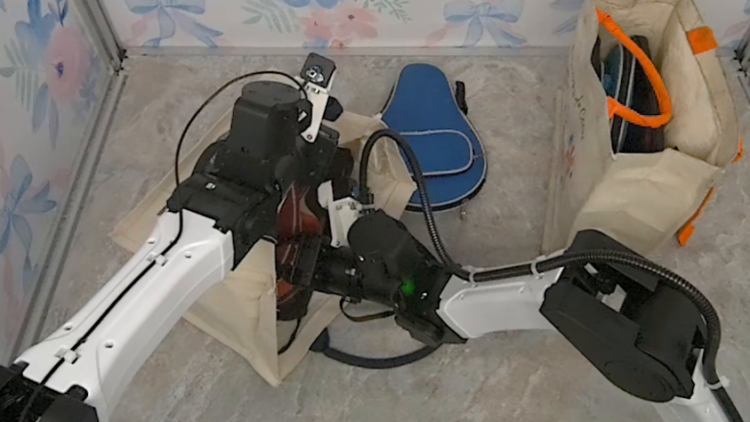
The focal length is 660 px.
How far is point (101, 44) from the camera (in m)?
1.214
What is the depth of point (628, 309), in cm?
57.4
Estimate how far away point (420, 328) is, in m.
0.730
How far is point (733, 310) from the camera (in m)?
0.926
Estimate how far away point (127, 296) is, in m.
0.491
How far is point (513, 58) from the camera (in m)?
1.227
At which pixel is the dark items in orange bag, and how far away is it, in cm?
(626, 82), 93.2 cm
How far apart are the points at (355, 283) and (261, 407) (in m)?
0.213
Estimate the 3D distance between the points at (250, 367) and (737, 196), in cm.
77.0
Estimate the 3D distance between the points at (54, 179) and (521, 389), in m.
0.788
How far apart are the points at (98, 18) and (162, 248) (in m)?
0.780
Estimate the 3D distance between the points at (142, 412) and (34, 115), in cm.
47.6
